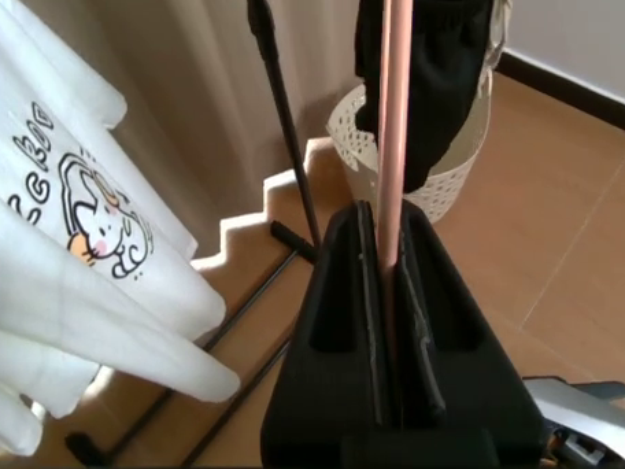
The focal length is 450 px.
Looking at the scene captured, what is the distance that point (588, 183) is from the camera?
1.290m

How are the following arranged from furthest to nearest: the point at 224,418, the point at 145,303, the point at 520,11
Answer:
the point at 520,11 > the point at 224,418 > the point at 145,303

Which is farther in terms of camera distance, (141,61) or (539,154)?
(539,154)

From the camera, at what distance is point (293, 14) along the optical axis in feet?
3.418

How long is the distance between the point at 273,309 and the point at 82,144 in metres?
0.717

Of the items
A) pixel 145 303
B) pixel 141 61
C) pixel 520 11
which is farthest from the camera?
pixel 520 11

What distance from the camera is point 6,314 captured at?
38.5 centimetres

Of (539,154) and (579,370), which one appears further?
(539,154)

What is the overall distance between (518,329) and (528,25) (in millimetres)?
954

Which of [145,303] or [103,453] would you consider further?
[103,453]

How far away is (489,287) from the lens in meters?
1.184

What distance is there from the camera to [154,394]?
1154 mm

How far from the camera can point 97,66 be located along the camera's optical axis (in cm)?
80.4

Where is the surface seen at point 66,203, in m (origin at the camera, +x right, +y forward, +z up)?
(-0.266, 0.510, 0.034)

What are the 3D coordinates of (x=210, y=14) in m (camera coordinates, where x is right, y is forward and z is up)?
(-0.196, 0.892, 0.430)

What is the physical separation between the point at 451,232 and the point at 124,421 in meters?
0.996

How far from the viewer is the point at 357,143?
4.313 feet

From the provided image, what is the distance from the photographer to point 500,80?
1.551m

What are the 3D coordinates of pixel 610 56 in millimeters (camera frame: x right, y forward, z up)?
(873, 1248, 520)

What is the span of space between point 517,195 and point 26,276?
1.264m

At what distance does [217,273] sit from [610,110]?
130.9cm

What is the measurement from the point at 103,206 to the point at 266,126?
0.731m

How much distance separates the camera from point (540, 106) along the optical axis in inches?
57.77
